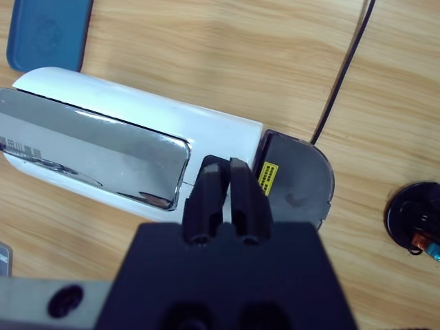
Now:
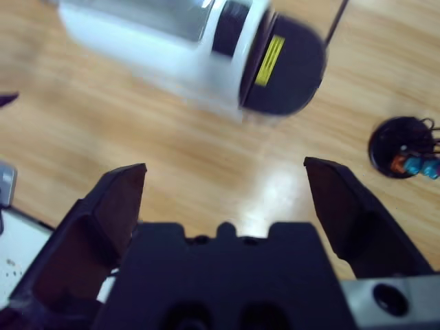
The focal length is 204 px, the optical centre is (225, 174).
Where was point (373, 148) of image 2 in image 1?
[390, 218]
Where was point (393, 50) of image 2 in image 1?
[406, 107]
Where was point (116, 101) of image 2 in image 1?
hidden
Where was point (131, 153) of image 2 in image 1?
[122, 232]
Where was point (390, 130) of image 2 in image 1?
[409, 200]
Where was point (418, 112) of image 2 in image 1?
[439, 177]
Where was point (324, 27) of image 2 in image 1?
[322, 88]
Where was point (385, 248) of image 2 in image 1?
on the gripper
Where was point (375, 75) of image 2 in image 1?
[387, 137]
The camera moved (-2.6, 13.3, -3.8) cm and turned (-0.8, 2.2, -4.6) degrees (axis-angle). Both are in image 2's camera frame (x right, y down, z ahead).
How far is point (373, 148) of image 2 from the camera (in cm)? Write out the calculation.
Match in image 1: (390, 218)
Lens distortion: small
Corrected for the turn = (390, 218) rotated by (0.8, -2.2, 4.6) degrees = (373, 226)
Disparity in y = 226 − 148 = 78 px
Pixels from centre = 226 − 174 = 52 px
Depth = (focal length × move down − pixels from centre × move ahead) ÷ disparity = (204 × 13.3 − 52 × (-3.8)) ÷ 78 = (2713.2 − (-197.6)) ÷ 78 = 2910.8 ÷ 78 = 37.3 cm
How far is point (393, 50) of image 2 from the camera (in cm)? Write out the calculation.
Match in image 1: (406, 107)
Lens distortion: too large to triangulate
Estimated depth ≈ 34.5 cm
